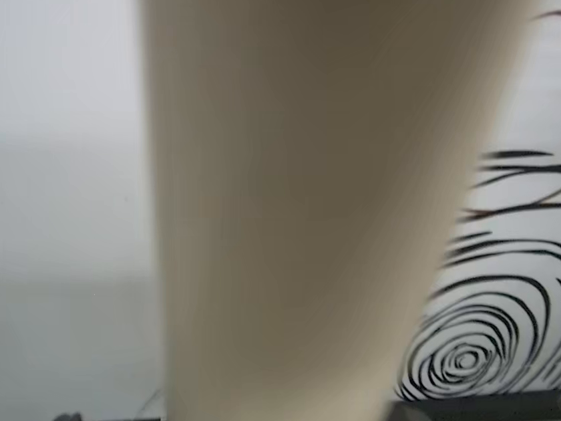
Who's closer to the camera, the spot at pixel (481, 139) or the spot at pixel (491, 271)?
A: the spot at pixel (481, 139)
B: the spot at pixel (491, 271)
A
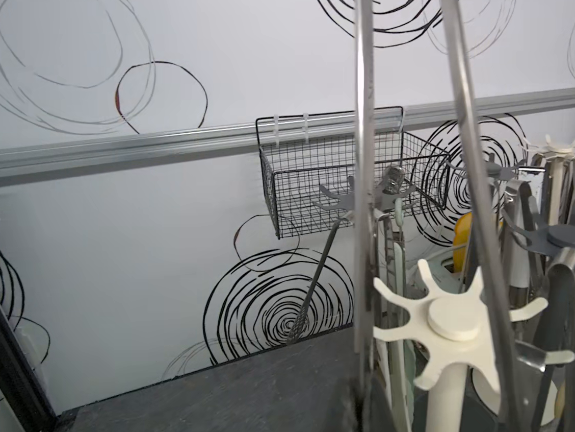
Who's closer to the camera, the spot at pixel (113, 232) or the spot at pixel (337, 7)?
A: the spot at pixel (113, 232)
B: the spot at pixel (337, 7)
B
